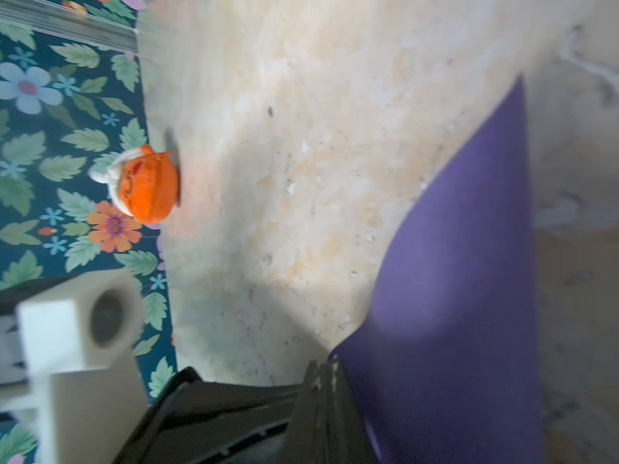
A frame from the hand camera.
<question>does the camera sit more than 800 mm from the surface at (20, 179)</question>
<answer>no</answer>
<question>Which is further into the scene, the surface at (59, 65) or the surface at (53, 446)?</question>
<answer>I think the surface at (59, 65).</answer>
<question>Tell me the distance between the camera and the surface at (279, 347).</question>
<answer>The depth is 173 mm.</answer>
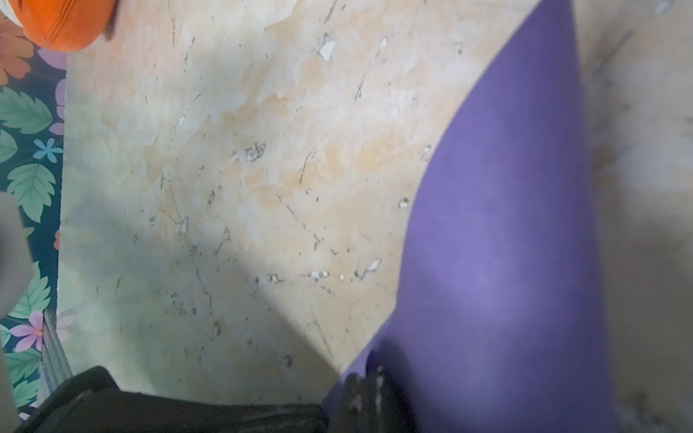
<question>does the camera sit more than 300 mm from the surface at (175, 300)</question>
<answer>no</answer>
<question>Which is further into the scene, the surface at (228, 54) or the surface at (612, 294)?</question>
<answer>I think the surface at (228, 54).</answer>
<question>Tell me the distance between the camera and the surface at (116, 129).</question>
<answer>The depth is 281 mm.</answer>
